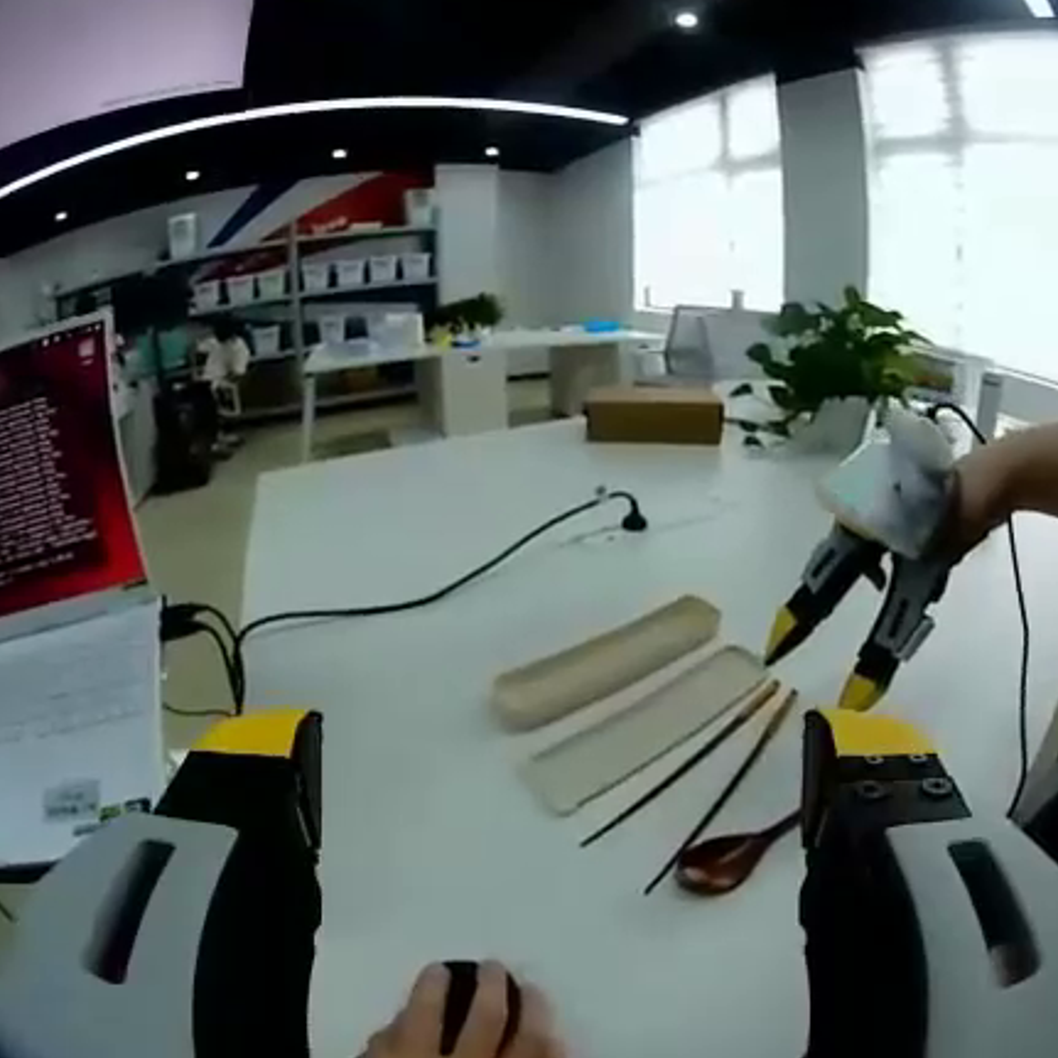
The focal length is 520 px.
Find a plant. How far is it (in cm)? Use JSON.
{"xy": [840, 352], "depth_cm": 101.7}
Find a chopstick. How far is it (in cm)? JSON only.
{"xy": [764, 693], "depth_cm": 41.9}
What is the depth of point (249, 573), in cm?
60.0
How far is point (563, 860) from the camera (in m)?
0.28
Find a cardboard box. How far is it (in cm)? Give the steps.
Pixel: (624, 413)
Endpoints: (585, 413), (722, 417)
Size in the image = √((722 − 585)² + (417 − 413)²) = 137 px
Actual size ≈ 30.1 cm
Distance = focal length × actual size / size in the image = 520 × 30.1 / 137 = 114.2 cm
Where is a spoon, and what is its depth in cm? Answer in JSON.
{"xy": [710, 867], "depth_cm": 24.8}
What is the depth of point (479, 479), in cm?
92.3
